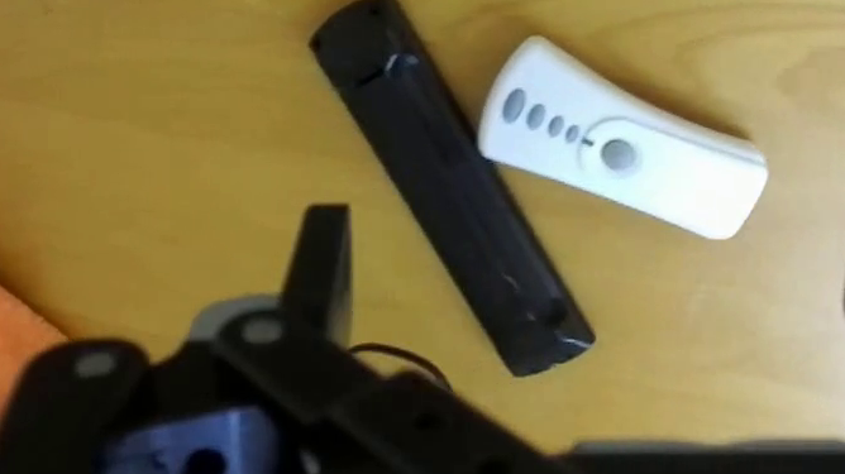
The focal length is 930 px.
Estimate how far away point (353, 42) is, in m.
0.440
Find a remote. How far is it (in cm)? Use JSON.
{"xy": [567, 128], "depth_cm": 42.1}
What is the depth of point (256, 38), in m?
0.471
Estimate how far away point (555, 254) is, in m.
0.476
